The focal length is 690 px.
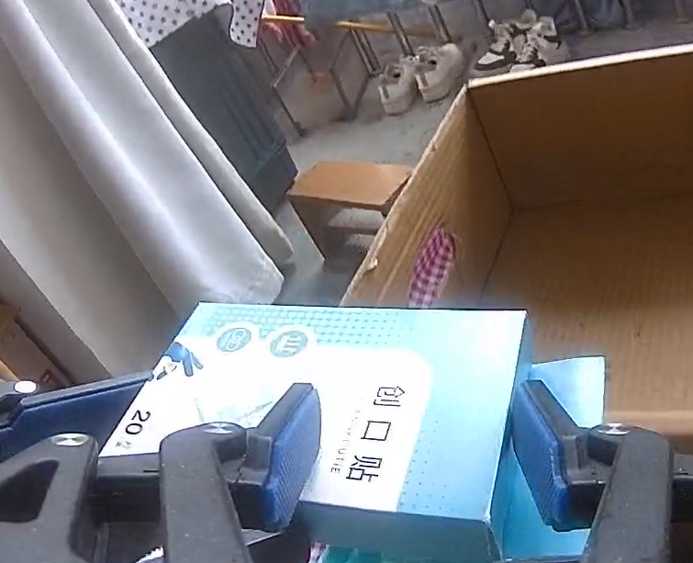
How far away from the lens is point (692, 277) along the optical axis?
1.256 ft

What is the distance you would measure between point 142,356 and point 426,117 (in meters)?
0.955

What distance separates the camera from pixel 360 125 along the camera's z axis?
6.205ft

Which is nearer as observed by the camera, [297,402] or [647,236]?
[297,402]

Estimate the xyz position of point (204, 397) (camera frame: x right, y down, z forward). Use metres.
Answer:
(-0.037, 0.030, 0.174)

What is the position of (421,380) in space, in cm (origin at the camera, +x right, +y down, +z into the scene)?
(1.7, 2.3, 15.8)

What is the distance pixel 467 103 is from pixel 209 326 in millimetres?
324

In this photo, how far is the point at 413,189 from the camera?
0.401 m

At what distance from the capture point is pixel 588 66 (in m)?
0.405

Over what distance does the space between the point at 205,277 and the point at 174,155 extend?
0.227 m

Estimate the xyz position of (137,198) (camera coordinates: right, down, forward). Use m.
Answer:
(-0.359, -0.136, 1.131)

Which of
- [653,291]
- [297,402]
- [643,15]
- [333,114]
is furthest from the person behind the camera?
[333,114]

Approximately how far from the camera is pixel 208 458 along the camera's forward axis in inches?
3.81

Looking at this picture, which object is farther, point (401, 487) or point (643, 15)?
point (643, 15)

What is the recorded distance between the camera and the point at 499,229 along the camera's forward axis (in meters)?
0.493

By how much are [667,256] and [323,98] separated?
1.687 m

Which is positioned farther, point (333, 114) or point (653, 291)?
point (333, 114)

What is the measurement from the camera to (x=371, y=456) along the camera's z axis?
149 millimetres

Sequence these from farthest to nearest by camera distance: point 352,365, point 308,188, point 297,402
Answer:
1. point 308,188
2. point 352,365
3. point 297,402

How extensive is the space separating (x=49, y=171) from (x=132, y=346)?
371mm

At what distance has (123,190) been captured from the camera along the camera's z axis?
3.670ft

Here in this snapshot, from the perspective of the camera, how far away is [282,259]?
4.742 ft

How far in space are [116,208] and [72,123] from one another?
0.163 meters
